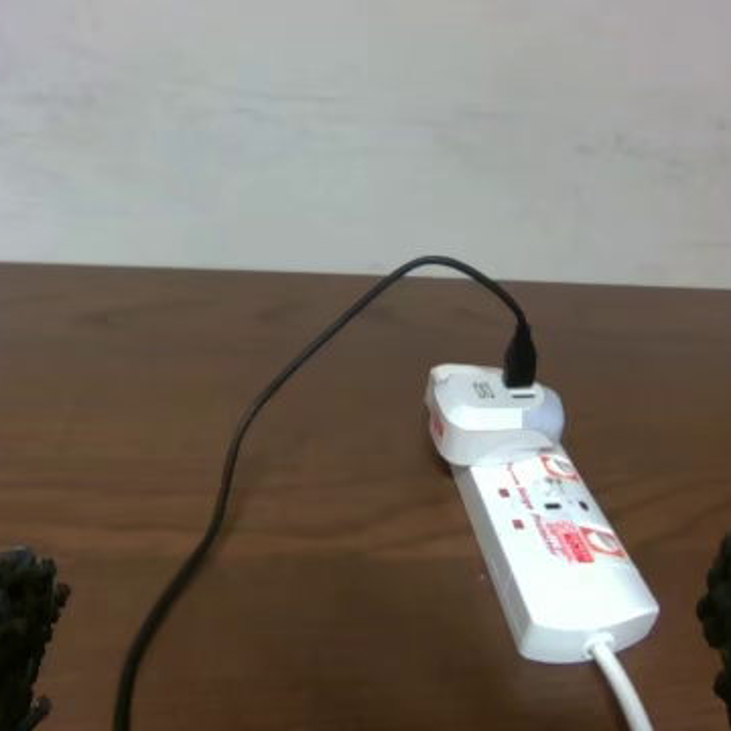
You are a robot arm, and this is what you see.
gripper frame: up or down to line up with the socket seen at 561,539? down
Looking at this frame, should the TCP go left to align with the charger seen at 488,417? No.
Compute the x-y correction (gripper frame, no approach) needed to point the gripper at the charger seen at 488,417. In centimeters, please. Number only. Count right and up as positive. (6.5, -9.9)
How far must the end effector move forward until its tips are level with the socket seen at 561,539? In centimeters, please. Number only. 17.7
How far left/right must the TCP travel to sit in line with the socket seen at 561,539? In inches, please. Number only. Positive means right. 3.7
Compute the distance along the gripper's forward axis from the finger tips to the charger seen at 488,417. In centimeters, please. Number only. 23.2
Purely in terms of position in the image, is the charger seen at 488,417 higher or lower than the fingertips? Higher.
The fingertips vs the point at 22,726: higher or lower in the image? Higher.
